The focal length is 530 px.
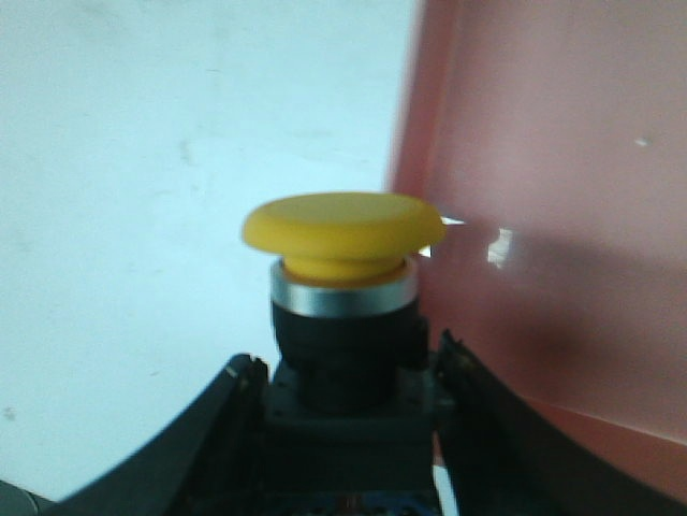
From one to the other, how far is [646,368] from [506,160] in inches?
5.22

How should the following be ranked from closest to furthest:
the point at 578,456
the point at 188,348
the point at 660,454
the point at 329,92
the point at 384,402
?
1. the point at 578,456
2. the point at 384,402
3. the point at 660,454
4. the point at 329,92
5. the point at 188,348

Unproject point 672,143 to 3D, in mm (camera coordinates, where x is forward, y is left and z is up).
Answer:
(278, -173, 53)

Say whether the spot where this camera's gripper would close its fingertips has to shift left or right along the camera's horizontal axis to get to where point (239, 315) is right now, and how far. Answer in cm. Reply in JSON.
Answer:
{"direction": "left", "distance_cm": 6.6}

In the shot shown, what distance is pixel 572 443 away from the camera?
0.248 feet

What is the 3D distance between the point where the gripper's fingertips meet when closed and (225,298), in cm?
22.9

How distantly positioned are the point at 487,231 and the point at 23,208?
303mm

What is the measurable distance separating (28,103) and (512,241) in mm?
324

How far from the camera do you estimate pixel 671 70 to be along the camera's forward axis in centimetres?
27.7

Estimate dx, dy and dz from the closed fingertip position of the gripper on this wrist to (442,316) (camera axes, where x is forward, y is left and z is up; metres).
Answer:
(0.186, -0.056, -0.009)

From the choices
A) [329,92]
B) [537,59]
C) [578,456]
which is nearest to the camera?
[578,456]

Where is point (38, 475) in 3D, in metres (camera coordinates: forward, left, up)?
(0.362, 0.205, -0.156)

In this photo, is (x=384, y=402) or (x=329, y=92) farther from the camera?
(x=329, y=92)

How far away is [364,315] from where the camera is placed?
9.2 cm

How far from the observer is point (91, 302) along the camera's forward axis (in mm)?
351

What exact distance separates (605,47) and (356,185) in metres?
0.15

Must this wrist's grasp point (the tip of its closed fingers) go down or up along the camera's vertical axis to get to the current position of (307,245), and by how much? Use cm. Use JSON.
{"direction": "up", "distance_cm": 3.2}

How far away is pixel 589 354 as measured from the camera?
288 mm

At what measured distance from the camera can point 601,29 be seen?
0.928ft

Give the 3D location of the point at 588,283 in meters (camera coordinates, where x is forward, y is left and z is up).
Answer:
(0.287, -0.134, -0.020)

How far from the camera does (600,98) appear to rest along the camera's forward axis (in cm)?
28.4

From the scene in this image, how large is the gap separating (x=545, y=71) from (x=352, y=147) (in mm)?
113

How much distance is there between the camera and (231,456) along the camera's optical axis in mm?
74

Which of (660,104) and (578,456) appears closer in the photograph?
(578,456)

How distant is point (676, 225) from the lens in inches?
10.95

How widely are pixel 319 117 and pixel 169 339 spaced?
0.556 ft

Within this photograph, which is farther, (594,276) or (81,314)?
(81,314)
